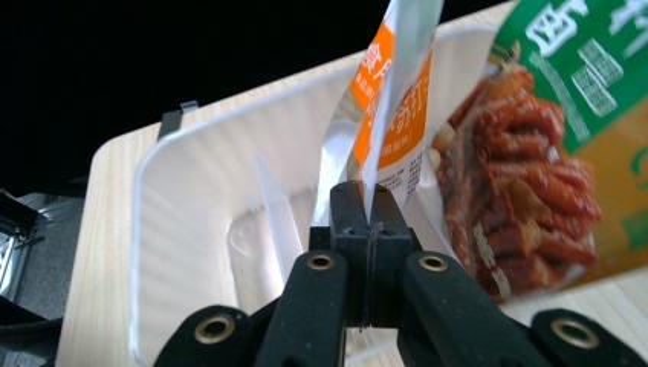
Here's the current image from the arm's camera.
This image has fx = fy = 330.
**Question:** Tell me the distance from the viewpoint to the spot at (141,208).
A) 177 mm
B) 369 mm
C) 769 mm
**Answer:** A

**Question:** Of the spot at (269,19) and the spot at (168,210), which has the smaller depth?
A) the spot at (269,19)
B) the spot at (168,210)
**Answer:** B

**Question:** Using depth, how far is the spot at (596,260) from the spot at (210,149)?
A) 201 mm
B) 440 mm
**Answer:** A

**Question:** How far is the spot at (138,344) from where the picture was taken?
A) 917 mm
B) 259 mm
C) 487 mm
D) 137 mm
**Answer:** D

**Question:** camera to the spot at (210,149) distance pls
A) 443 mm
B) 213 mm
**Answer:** B

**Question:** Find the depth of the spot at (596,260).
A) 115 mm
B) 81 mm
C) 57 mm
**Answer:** A

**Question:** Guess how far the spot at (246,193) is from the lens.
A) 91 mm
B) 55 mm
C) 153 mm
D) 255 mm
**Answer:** D

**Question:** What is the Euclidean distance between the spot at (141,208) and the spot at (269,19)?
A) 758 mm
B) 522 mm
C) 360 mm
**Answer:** A

